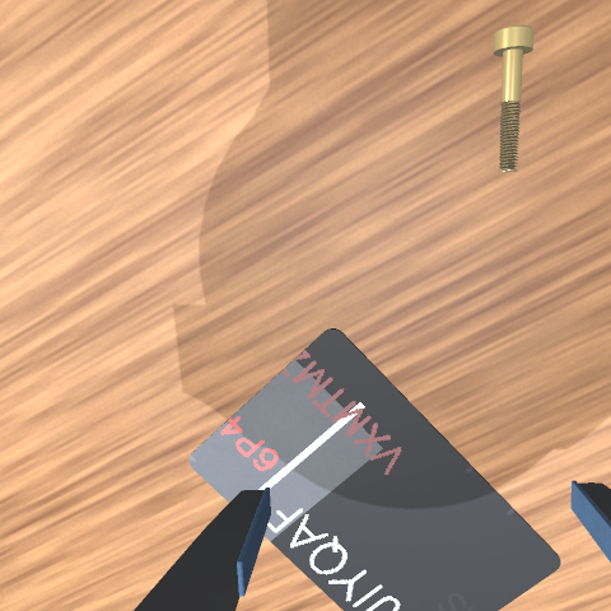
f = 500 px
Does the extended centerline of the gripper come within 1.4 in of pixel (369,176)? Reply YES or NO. NO.
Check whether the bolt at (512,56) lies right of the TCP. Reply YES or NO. YES.
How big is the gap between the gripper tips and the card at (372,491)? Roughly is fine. 1 in.
